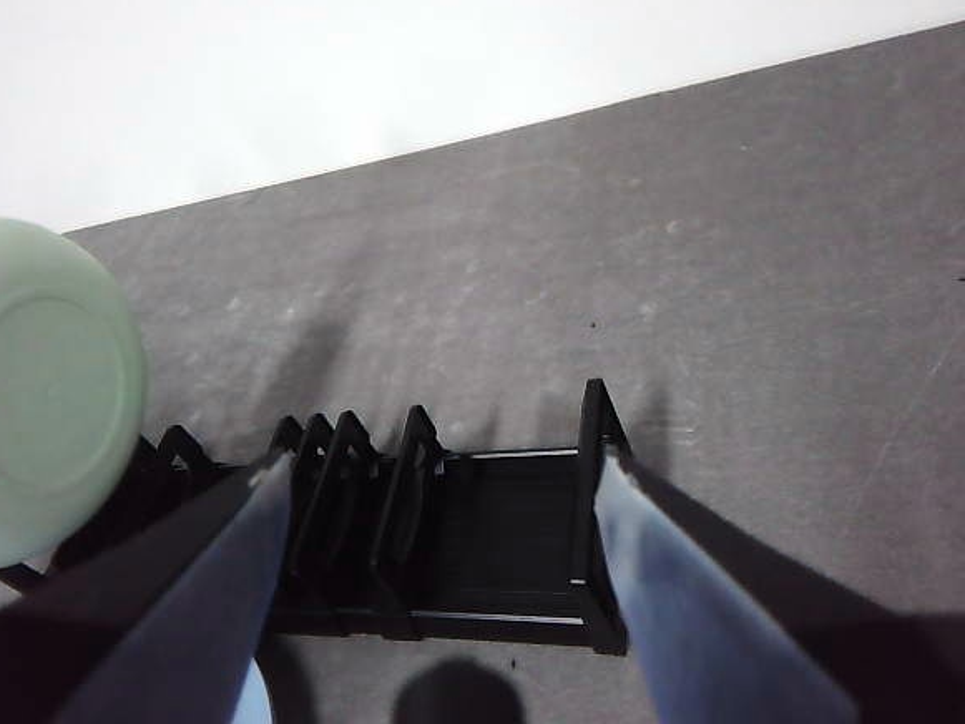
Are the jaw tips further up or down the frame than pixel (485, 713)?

up

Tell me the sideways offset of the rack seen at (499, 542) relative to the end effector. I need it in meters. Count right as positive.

+0.032

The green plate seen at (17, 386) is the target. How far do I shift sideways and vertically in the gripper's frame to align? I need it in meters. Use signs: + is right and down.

(-0.215, +0.094)

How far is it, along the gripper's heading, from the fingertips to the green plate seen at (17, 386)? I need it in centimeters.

22.6

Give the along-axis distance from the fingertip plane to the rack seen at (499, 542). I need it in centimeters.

25.4

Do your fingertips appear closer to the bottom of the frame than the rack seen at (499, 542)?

no

